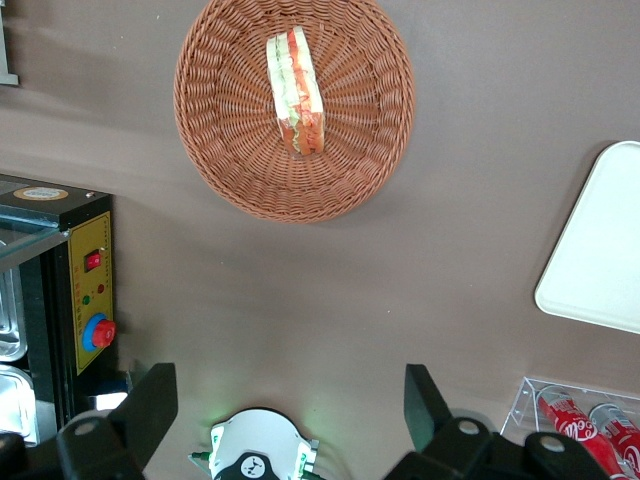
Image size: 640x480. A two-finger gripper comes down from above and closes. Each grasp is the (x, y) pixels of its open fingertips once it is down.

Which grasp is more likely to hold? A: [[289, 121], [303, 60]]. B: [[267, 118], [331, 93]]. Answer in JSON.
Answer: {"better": "B", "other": "finger_hits_object"}

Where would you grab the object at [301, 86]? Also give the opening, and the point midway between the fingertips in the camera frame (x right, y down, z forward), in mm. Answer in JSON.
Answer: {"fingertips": [[265, 93], [332, 104]], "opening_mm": 74, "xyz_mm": [-26, -160, 424]}

